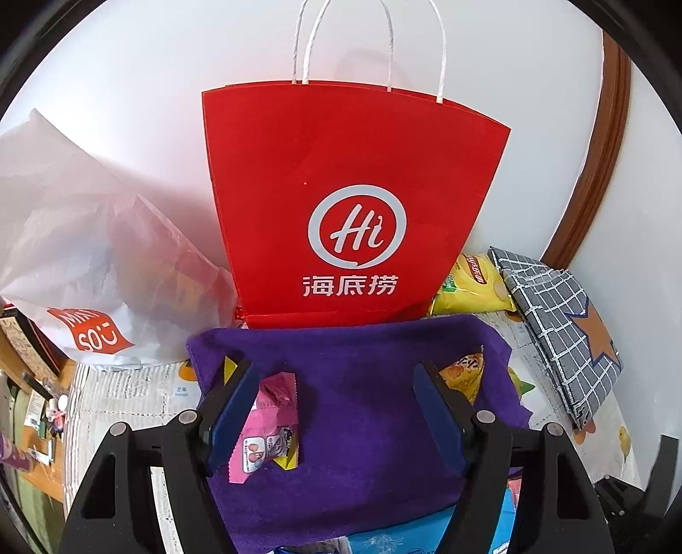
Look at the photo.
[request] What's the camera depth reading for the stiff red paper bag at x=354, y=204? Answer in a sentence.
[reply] That's 19.3 centimetres.
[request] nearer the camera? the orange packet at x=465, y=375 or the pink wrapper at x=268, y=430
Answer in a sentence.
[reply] The nearer one is the pink wrapper.
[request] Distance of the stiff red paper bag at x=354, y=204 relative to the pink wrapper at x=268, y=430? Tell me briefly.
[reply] 18.7 centimetres or so.
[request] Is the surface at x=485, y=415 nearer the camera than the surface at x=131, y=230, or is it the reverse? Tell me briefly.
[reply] The surface at x=485, y=415, it seems.
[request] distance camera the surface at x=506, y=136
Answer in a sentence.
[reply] The surface at x=506, y=136 sits about 14.7 centimetres away.
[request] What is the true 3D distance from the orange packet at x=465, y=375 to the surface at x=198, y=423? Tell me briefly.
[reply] About 25.5 centimetres.
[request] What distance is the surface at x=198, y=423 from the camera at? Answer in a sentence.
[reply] It's 6.8 centimetres away.
